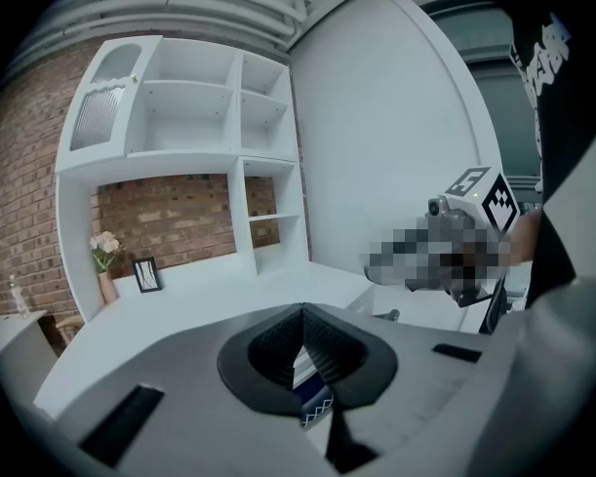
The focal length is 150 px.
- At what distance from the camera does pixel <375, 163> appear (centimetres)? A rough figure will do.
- 66cm.
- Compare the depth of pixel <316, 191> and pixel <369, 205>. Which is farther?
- Pixel <316, 191>.
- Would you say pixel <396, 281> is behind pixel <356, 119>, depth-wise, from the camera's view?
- No.
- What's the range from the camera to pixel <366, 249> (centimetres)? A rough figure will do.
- 81cm.
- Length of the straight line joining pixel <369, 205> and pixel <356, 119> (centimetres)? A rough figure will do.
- 51cm.
